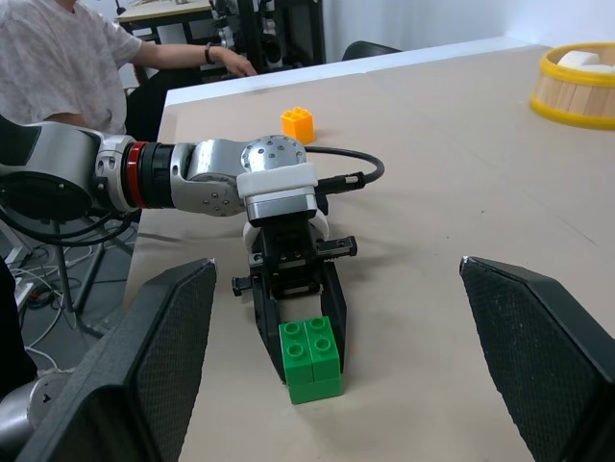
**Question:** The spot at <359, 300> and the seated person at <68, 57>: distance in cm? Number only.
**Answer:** 100.0

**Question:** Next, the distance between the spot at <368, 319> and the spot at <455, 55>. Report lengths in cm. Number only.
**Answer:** 76.0

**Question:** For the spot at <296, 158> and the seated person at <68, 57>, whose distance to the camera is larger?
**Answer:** seated person at <68, 57>

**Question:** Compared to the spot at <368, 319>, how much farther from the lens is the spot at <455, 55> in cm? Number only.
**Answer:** 54.2

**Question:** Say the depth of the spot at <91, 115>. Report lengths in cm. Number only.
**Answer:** 94.8

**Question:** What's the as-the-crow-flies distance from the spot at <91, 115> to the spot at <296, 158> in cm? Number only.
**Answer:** 88.2

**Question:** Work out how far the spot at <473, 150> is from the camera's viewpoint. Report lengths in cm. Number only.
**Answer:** 46.9

